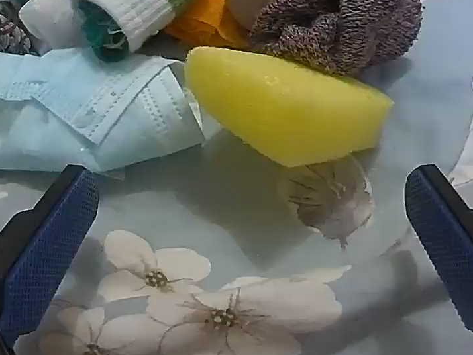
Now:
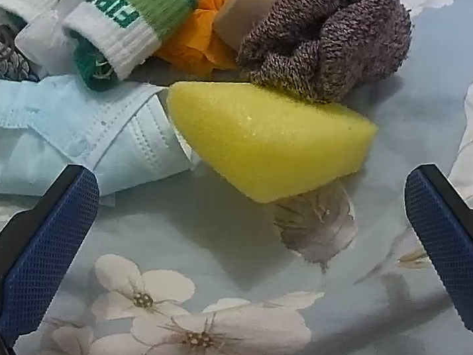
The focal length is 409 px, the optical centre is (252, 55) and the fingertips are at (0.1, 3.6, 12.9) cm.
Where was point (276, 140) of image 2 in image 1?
[303, 102]
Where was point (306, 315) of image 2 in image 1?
[335, 288]
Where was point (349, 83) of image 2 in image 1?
[367, 56]
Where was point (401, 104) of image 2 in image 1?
[411, 84]
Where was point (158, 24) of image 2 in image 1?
out of view
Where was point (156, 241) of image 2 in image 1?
[165, 221]
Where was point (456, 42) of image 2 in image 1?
[461, 29]
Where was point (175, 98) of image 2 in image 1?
[195, 64]
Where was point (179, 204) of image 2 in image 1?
[189, 180]
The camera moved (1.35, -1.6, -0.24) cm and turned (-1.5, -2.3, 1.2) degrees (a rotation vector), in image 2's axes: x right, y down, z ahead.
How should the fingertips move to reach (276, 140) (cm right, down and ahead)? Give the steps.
Match in image 1: (303, 102)
Lens distortion: small
Without the rotation = (303, 102) rotated by (1.5, 2.3, -1.2) degrees = (320, 90)
Shift in y = 90 - 140 = -50 px
Pixels from centre = 90 - 55 = 35 px
Depth = (focal length * move down - pixels from centre * move ahead) / shift = (409 * (-1.6) - 35 * (-0.24)) / (-50) = (-654.4 - (-8.4)) / (-50) = -646 / (-50) = 12.9 cm
Right of the camera = (x - centre x) * depth / focal length = (276 - 252) * 12.9 / 409 = 0.8 cm
Down from the camera = (y - centre y) * depth / focal length = (140 - 55) * 12.9 / 409 = 2.7 cm
Offset = (right, down, depth) - fingertips = (0.8, 2.7, 12.9) - (0.1, 3.6, 12.9) = (0.7, -0.9, 0.0) cm
If I closed now, would that point be between the fingertips? yes
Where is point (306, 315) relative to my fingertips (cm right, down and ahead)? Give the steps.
Match in image 1: (335, 288)
Lens distortion: large, but it has little effect on this depth
Without the rotation = (335, 288) rotated by (1.5, 2.3, -1.2) degrees = (356, 274)
Shift in x = 356 - 306 = 50 px
Pixels from centre = 356 - 252 = 104 px
Depth = (focal length * move right - pixels from centre * move ahead) / shift = (409 * 1.35 - 104 * (-0.24)) / 50 = (552.15 - (-24.96)) / 50 = 577.11 / 50 = 11.5 cm
Right of the camera ~ 1.8 cm
Down from the camera ~ 8.6 cm
Offset = (right, down, depth) - fingertips = (1.8, 8.6, 11.5) - (0.1, 3.6, 12.9) = (1.7, 5.0, -1.4) cm
If I closed now, would that point be between the fingertips? no
